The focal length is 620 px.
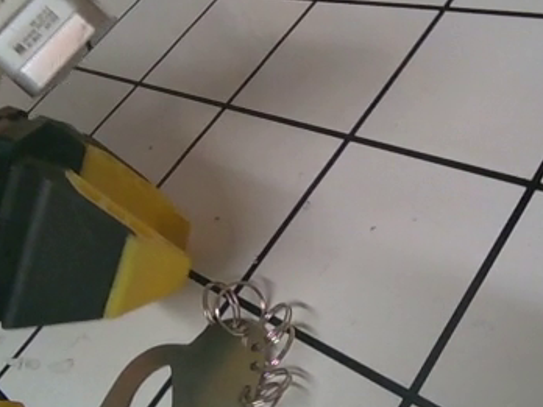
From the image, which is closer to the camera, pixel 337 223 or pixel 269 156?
pixel 337 223

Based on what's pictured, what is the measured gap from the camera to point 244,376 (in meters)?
0.26

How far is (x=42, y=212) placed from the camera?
0.22 metres

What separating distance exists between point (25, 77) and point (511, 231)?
7.62 inches

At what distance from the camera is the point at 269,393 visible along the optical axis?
0.24 m

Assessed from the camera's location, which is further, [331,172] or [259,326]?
[331,172]

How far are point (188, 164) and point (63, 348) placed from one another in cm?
12.0

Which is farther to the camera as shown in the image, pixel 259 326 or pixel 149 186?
pixel 149 186

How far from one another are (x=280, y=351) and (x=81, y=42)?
0.470 feet

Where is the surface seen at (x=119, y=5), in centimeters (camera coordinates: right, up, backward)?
(-13.4, 17.6, -55.7)

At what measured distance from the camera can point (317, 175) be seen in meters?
0.31

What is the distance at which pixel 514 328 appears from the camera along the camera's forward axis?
21.4 cm

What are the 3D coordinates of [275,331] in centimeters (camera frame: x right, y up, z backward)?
(0.2, -5.4, -26.2)

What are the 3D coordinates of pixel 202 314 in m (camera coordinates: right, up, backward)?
(-0.032, -0.051, -0.288)

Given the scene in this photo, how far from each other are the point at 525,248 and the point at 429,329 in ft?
0.16

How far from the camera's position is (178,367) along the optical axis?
0.28 meters

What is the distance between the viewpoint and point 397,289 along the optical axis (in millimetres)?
247

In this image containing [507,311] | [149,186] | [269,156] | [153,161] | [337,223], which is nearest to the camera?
[507,311]

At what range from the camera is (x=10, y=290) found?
0.746 ft

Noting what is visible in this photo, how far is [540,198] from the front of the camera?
0.787 ft

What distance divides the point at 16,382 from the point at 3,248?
0.413 feet

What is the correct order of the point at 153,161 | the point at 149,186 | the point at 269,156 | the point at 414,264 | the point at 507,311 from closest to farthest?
1. the point at 507,311
2. the point at 414,264
3. the point at 149,186
4. the point at 269,156
5. the point at 153,161

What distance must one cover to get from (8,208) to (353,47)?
218 millimetres
